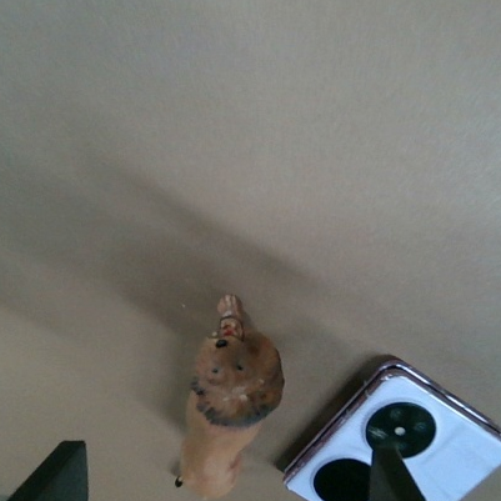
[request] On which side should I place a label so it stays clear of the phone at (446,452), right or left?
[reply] Left.
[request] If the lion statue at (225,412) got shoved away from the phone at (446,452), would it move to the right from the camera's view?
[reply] No.
